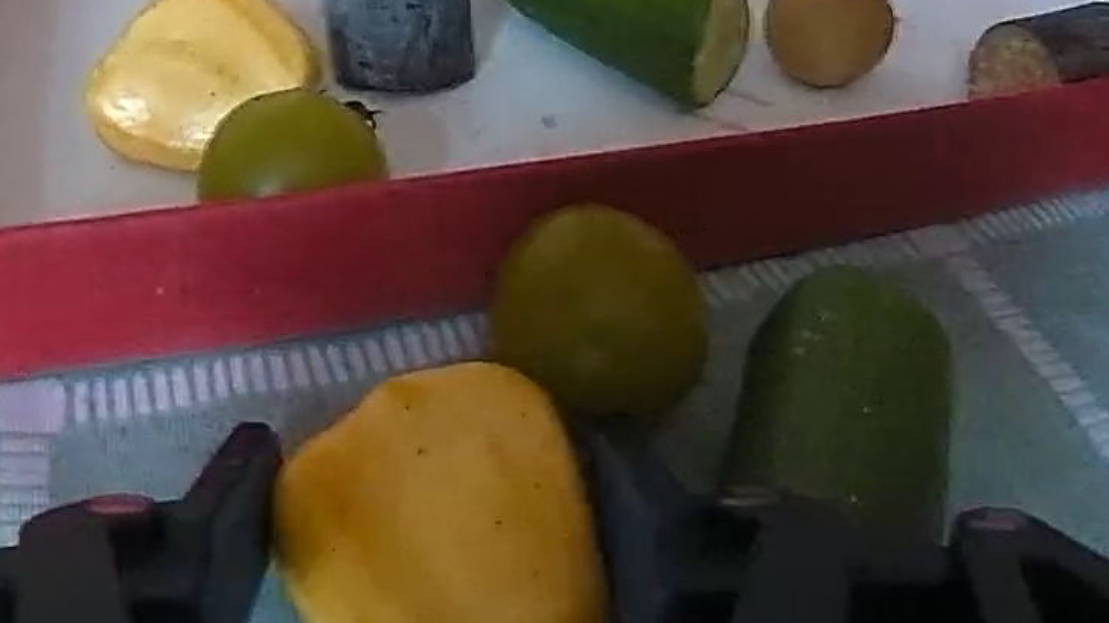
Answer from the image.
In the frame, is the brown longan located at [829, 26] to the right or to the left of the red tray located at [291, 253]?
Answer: Right
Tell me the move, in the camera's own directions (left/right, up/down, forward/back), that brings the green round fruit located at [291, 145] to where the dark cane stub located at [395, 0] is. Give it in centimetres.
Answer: Right: 1.6 centimetres, up: 3.4 centimetres, forward: 5.7 centimetres
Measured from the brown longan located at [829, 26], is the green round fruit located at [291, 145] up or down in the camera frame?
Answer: Down
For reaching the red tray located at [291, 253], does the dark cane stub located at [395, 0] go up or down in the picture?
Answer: Down
